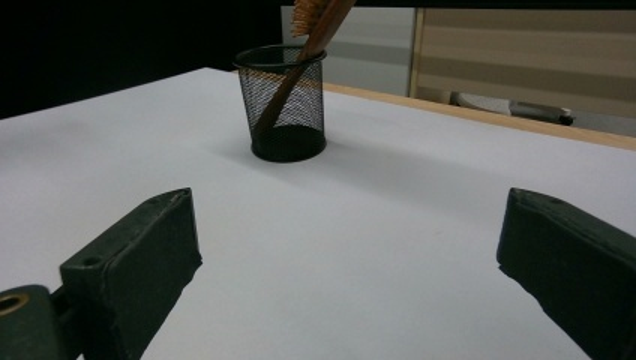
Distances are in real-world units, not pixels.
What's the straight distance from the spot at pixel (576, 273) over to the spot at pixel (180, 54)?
Around 1.688 meters

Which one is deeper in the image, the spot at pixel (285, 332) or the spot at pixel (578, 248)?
The spot at pixel (285, 332)

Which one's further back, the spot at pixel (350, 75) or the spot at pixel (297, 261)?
The spot at pixel (350, 75)

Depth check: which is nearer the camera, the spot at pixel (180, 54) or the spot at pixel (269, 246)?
The spot at pixel (269, 246)

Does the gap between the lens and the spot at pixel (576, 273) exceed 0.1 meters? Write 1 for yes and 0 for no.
0

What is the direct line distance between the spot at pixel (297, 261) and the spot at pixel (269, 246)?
Around 0.026 meters

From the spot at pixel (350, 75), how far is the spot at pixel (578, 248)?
Around 1.664 meters

